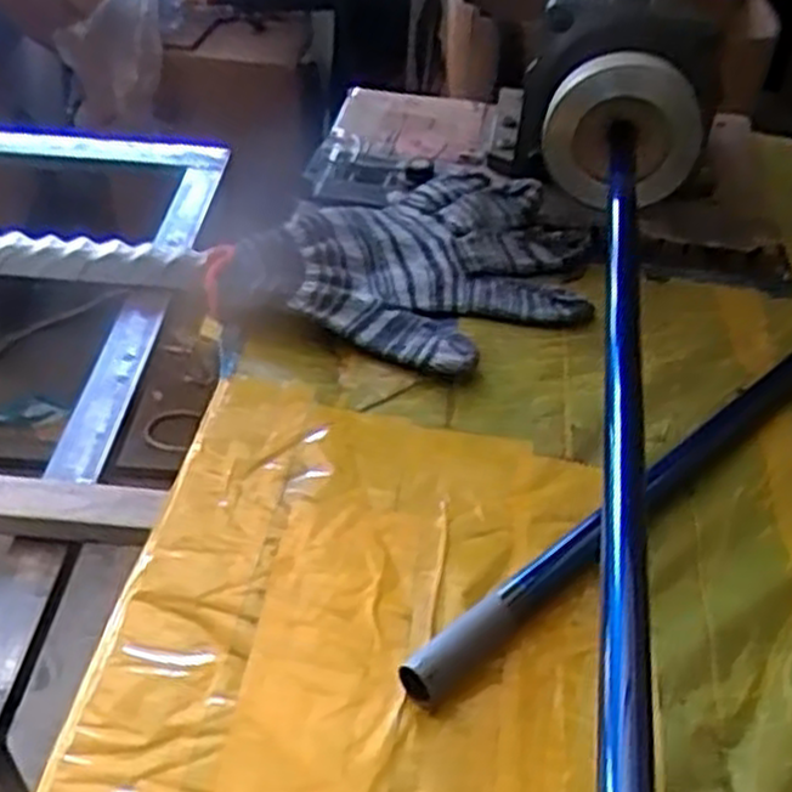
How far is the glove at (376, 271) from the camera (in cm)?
45.6
